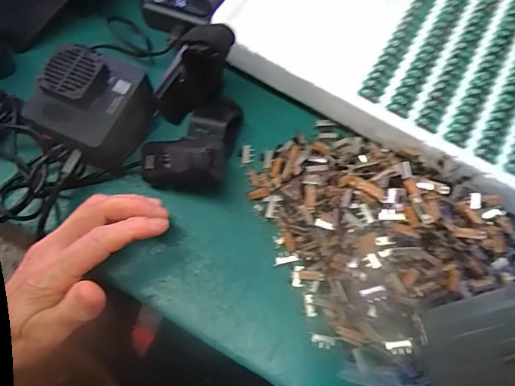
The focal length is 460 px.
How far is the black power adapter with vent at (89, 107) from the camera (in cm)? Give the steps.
Endpoints: (43, 67), (146, 136)
Actual size ≈ 9.9 cm
Size in pixels = √((146 − 43)² + (136 − 67)²) = 124 px
Depth = focal length × actual size / size in pixels = 460 × 9.9 / 124 = 36.7 cm
